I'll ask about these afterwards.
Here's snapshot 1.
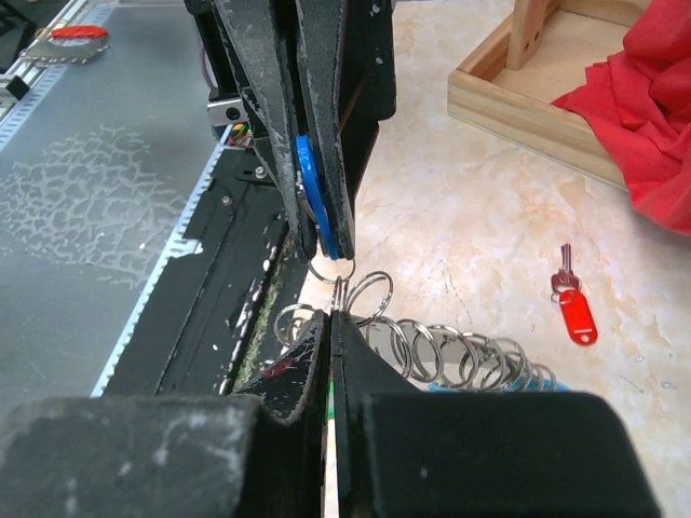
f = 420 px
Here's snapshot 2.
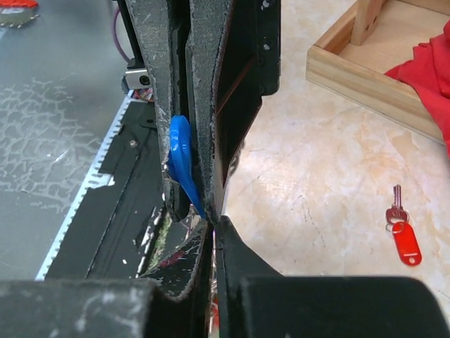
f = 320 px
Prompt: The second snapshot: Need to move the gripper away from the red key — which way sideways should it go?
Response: left

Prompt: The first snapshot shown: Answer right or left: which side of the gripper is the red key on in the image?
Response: right

